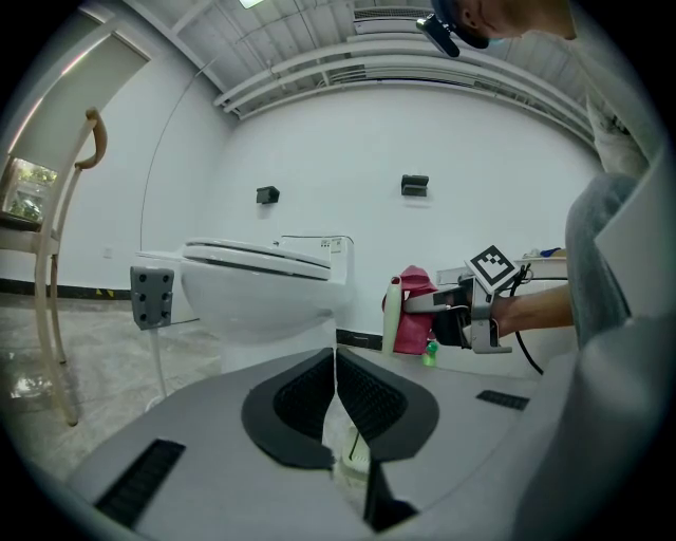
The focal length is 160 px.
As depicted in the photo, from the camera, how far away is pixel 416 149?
973mm

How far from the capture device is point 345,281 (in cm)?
65.1

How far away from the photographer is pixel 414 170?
91.2 cm

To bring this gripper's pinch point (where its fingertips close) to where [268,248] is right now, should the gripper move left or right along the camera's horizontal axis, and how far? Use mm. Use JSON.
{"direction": "left", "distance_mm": 138}

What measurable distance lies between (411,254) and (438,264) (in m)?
0.19

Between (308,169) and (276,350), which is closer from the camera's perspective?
(276,350)

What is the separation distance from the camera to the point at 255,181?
130.8 cm

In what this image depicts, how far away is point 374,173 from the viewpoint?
1.03 metres

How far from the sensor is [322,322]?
25.60 inches

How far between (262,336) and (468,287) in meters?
0.44

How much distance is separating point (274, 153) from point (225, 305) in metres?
1.65

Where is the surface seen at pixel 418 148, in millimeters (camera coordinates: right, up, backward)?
(629, 947, -970)

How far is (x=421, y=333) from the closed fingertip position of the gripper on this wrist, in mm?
205

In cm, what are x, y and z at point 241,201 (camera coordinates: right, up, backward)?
(-92.1, 67.1, -132.4)

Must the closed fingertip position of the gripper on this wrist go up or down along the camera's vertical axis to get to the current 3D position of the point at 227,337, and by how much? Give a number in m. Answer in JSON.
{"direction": "down", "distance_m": 0.098}

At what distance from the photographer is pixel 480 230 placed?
0.83 m

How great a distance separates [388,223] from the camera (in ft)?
3.22

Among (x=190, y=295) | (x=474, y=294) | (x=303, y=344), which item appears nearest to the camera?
(x=474, y=294)

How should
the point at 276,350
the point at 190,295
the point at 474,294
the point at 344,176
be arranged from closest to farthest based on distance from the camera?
1. the point at 474,294
2. the point at 190,295
3. the point at 276,350
4. the point at 344,176

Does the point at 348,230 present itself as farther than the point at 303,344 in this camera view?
Yes

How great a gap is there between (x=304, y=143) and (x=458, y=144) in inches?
52.43

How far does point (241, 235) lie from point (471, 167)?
1974 millimetres

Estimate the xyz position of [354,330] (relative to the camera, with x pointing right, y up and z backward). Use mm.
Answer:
(109, -379, -976)

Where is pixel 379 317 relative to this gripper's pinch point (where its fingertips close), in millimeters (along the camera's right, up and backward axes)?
(255, -236, -837)

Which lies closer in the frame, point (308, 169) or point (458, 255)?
point (458, 255)

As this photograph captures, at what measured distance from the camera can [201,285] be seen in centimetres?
23.3

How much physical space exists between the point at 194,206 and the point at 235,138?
1070mm
